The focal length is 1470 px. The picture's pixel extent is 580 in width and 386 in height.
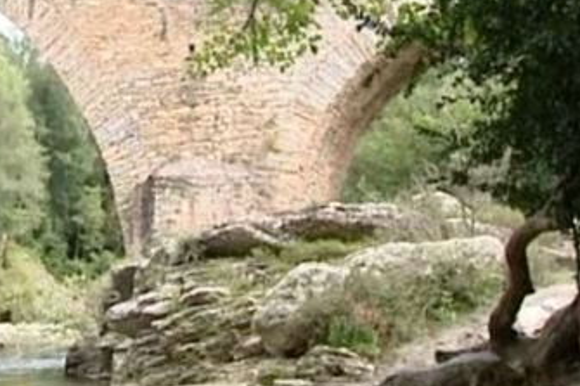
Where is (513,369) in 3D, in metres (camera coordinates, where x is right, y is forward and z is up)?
(0.85, 5.71, -0.68)

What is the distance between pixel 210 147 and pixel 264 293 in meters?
4.56

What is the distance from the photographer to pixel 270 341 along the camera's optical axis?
1021 centimetres

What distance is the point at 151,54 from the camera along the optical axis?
15868 millimetres

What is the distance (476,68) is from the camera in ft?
15.9

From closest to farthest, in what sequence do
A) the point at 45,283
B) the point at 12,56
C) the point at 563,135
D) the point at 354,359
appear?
the point at 563,135, the point at 354,359, the point at 45,283, the point at 12,56

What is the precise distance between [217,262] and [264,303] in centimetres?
204

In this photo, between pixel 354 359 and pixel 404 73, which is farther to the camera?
pixel 404 73

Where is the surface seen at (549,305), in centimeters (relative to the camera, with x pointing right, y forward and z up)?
(165, 951, -72)

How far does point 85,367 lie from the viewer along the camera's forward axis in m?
13.9

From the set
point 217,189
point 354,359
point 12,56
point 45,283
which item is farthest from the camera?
point 12,56

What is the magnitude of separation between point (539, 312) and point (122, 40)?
7.84 meters

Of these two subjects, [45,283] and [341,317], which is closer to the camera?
[341,317]

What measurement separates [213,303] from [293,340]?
162cm

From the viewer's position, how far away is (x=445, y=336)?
9620 mm

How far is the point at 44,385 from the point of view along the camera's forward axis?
13.0 meters

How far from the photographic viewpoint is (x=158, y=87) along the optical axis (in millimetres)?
15788

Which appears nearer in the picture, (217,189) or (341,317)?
(341,317)

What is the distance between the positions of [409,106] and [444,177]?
1819 centimetres

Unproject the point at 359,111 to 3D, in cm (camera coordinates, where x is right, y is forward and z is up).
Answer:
(75, 1594, 88)

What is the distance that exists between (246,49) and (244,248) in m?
4.38

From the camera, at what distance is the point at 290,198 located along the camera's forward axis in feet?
50.8

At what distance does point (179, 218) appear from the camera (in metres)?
14.9
